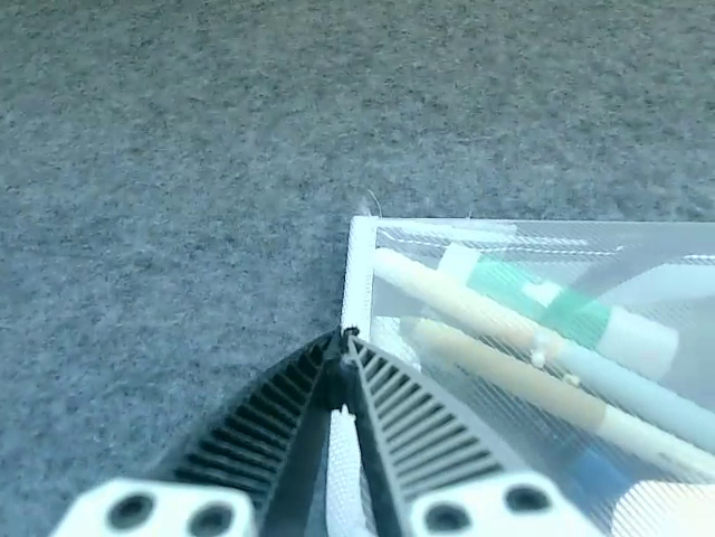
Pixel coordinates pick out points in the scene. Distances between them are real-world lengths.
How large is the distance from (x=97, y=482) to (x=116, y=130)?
170 millimetres

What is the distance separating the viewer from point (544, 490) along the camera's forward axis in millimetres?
75

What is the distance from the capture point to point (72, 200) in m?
0.234

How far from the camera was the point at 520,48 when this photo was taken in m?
0.276

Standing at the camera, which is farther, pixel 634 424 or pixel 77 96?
pixel 77 96

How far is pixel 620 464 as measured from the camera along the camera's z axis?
6.00 inches

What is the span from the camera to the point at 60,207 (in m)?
0.233

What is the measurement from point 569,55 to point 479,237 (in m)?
0.133

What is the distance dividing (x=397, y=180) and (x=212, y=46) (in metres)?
0.145

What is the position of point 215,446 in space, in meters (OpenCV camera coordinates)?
(-0.025, 0.031, 0.089)

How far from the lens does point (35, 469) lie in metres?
0.173

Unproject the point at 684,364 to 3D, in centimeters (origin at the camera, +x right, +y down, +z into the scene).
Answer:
(11.7, 3.4, 18.0)

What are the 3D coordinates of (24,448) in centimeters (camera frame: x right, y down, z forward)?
(-11.7, 6.3, 17.7)

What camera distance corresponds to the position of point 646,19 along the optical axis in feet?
0.935

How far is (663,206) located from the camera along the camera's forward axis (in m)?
0.218

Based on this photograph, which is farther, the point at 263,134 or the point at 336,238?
the point at 263,134

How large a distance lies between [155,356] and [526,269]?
0.148 metres

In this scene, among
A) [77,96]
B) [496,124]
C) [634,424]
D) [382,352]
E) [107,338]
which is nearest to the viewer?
[382,352]

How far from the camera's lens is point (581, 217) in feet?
0.709

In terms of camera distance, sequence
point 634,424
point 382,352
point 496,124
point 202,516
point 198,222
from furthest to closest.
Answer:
point 496,124 → point 198,222 → point 634,424 → point 382,352 → point 202,516

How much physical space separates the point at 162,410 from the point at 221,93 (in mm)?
167

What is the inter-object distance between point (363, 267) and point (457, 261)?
0.037m
